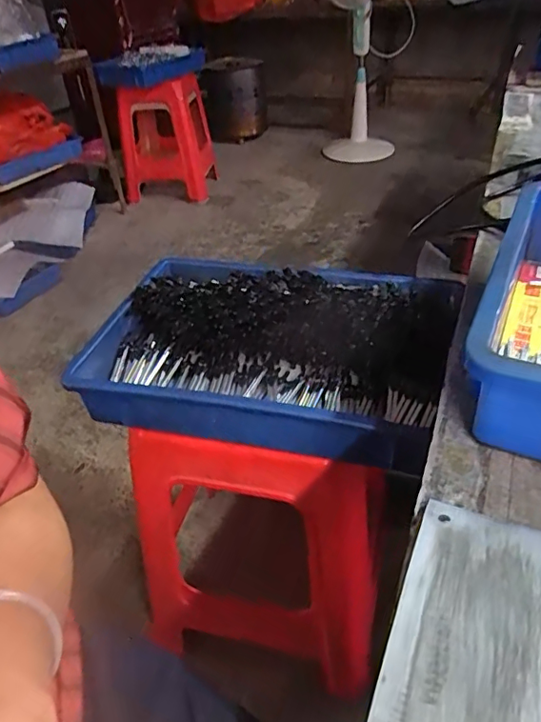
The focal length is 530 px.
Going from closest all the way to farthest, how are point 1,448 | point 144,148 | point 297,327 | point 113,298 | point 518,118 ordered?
point 1,448 → point 297,327 → point 518,118 → point 113,298 → point 144,148

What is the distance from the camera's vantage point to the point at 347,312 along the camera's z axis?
613mm

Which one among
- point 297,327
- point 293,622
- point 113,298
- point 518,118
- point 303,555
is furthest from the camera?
point 113,298

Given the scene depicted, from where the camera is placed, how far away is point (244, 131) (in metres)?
2.499

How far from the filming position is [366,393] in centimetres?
60.4

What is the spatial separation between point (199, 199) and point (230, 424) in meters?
1.728

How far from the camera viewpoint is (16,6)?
152.5 cm

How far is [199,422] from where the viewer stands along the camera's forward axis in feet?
1.863

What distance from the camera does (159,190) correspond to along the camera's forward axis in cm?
213.4

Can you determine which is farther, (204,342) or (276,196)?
(276,196)

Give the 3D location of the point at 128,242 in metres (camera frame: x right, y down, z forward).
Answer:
(-0.569, -0.473, 2.115)

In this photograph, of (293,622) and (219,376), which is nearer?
(219,376)

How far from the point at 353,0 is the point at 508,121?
4.476ft

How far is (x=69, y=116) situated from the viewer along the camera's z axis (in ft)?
7.512

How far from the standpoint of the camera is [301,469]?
57.2 cm

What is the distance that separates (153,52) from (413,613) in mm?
2051

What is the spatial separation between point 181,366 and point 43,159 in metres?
1.600

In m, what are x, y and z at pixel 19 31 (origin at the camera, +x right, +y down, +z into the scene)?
(-0.705, -0.924, 1.488)

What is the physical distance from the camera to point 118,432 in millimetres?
1241

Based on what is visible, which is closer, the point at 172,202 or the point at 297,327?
the point at 297,327

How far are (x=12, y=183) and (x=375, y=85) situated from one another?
1.658 meters

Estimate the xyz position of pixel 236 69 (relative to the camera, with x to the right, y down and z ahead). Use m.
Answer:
(-0.144, -1.247, 2.262)

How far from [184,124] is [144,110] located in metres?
0.161
